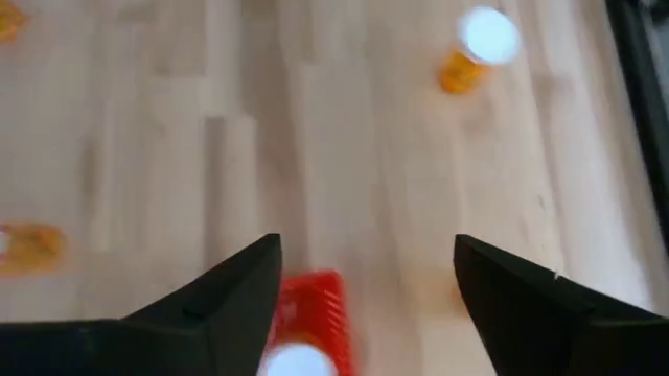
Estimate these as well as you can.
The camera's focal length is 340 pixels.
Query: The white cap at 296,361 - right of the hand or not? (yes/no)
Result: no
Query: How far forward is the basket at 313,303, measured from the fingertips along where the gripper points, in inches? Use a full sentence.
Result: The fingertips would draw even with the basket at 313,303 after a forward move of 3.9 in.
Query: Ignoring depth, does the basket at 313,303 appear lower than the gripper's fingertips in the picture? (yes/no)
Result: Yes.
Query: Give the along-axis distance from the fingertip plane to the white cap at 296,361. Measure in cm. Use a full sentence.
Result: In the pointing direction, the distance still to close between the jaws and the white cap at 296,361 is 5.8 cm.
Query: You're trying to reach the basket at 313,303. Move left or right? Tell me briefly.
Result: The basket at 313,303 is positioned to the gripper's left.
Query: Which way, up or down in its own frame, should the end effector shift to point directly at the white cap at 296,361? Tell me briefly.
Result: Shift down.
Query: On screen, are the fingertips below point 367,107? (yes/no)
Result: Yes.
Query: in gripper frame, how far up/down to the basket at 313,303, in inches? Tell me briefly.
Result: Move the gripper 4.1 in down.
